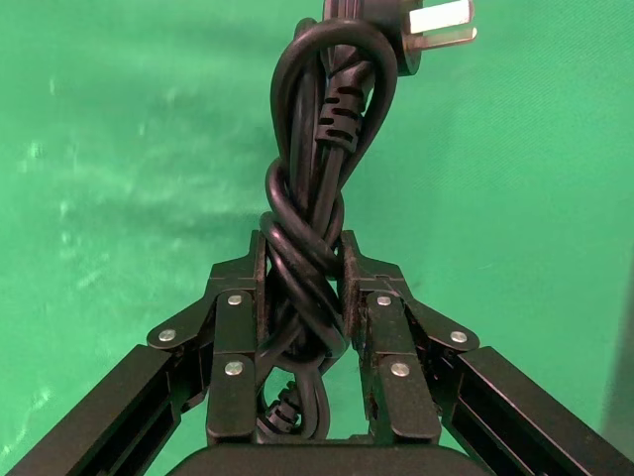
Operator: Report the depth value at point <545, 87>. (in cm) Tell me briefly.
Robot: Point <545, 87> appears at a camera distance of 23.2 cm.
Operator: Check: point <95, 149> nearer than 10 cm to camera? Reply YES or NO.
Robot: NO
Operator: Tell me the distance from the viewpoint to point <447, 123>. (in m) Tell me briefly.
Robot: The camera sees point <447, 123> at a depth of 0.226 m.
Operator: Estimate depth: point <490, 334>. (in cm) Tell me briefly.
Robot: Looking through the camera, point <490, 334> is about 24.4 cm away.
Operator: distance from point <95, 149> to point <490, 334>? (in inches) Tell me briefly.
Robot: Straight-line distance, point <95, 149> to point <490, 334>: 9.0 in.
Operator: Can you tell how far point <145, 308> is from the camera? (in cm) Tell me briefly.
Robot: From where the picture was taken, point <145, 308> is about 21.1 cm away.
